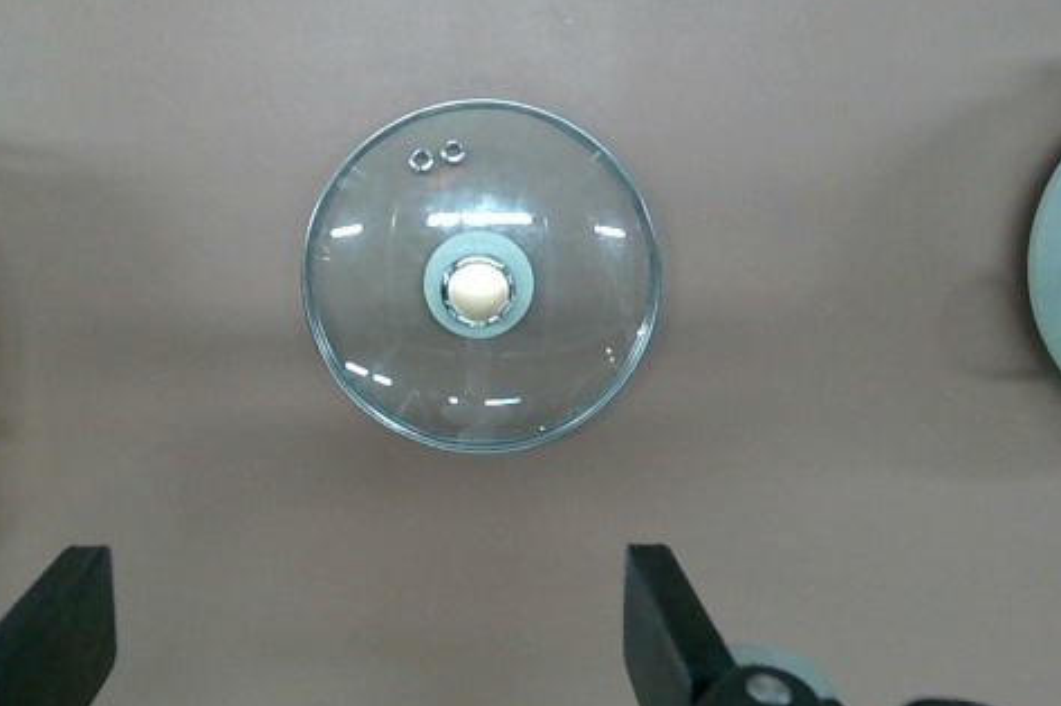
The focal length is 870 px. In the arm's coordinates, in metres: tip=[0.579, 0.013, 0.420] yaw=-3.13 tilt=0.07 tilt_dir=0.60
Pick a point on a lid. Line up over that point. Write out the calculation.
Lid: at (481, 274)
Spot straight below the gripper: (448, 250)
Error right in the image ≈ 0.021 m
Error up in the image ≈ -0.013 m
Image right, in the arm's axes = (cos(yaw), sin(yaw)) = (cos(-3.13), sin(-3.13)) = (-1.000, -0.012)
Image up, in the arm's axes = (-sin(yaw), cos(yaw)) = (0.012, -1.000)
Move = error right × image right + error up × image up = 0.021 × (-1.000, -0.012) + (-0.013) × (0.012, -1.000) = (-0.021, 0.013) m
Goal = tip + move = (0.579, 0.013) + (-0.021, 0.013) = (0.558, 0.026) m
Length of the move = √((-0.021)² + 0.013²) = 0.025 m
Lined up before moving (within 0.02 m)? 0.025 ≥ 0.02, so no
